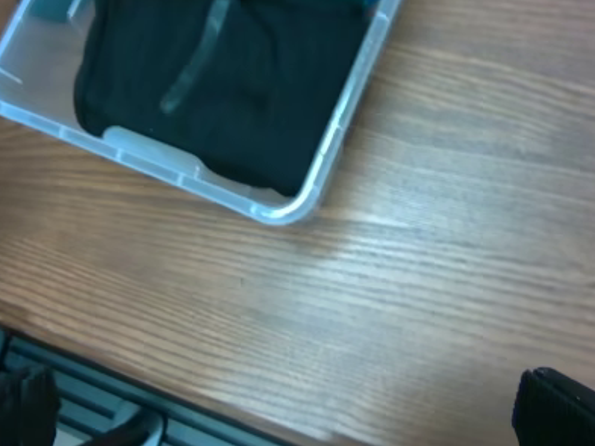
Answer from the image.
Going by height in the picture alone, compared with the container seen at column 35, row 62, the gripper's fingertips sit lower.
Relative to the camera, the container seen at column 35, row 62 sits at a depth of 0.400 meters.
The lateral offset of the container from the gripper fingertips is 0.207 meters to the left.
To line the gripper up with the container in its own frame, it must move 0.018 meters up.
